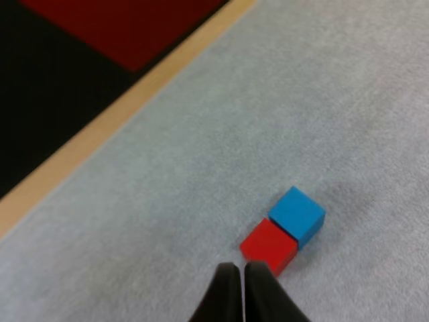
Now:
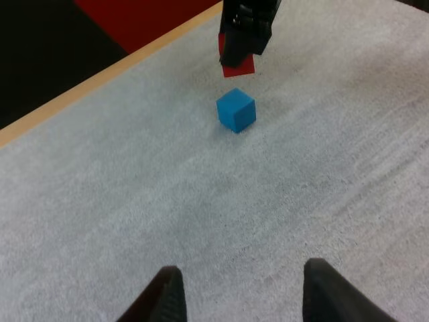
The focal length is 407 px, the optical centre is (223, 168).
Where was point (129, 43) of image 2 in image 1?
[103, 41]
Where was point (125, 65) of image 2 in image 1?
[113, 123]
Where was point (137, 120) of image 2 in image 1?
[147, 227]
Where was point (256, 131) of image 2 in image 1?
[326, 247]
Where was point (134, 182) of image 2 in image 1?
out of view
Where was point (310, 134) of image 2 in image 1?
[409, 254]
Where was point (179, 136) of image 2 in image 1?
[214, 258]
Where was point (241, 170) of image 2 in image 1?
out of view
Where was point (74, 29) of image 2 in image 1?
[28, 38]
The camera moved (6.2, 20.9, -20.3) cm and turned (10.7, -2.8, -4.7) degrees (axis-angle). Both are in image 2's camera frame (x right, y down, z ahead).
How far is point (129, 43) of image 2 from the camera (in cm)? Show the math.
Same point in image 1: (103, 41)
Lens distortion: small
Without the rotation = (103, 41) rotated by (-10.7, 2.8, 4.7) degrees = (136, 114)
Parallax in y = 114 - 43 = 71 px
Pixels from centre = 114 - 168 = -54 px
Depth = (focal length * move down - pixels from centre * move ahead) / parallax = (407 * 20.9 - (-54) * (-20.3)) / 71 = (8506.3 - 1096.2) / 71 = 7410.1 / 71 = 104.4 cm
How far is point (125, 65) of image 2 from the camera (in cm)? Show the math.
Same point in image 1: (113, 123)
Lens distortion: small
Without the rotation = (113, 123) rotated by (-10.7, 2.8, 4.7) degrees = (135, 191)
Parallax in y = 191 - 65 = 126 px
Pixels from centre = 191 - 168 = 23 px
Depth = (focal length * move down - pixels from centre * move ahead) / parallax = (407 * 20.9 - 23 * (-20.3)) / 126 = (8506.3 - (-466.9)) / 126 = 8973.2 / 126 = 71.2 cm
